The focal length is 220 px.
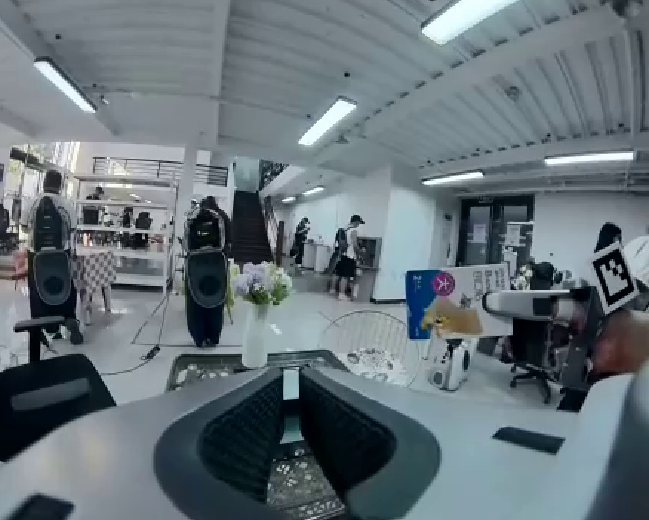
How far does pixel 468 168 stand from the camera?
11.537 ft

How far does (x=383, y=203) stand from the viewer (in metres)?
4.367

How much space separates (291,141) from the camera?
147.09 inches

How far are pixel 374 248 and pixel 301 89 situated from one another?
10.171ft

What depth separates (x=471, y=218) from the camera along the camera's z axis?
507.1 cm

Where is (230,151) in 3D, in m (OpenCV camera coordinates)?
(-1.704, -2.022, 3.644)

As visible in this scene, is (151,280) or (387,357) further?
(151,280)

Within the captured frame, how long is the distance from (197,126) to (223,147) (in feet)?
2.067

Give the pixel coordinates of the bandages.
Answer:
(443, 301)

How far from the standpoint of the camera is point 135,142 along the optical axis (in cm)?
277.8

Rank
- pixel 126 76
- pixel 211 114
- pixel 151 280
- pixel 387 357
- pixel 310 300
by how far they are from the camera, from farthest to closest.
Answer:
pixel 310 300 → pixel 151 280 → pixel 211 114 → pixel 126 76 → pixel 387 357

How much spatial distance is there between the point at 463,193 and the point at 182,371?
6075 millimetres

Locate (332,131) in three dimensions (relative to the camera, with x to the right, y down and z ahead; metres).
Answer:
(0.165, -2.033, 3.241)

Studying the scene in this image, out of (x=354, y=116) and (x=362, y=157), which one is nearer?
(x=354, y=116)

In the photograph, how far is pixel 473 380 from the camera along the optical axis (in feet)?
6.136

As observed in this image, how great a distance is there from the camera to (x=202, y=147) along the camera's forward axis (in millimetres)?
3406

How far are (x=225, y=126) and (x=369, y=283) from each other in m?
3.962

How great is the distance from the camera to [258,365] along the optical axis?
707mm
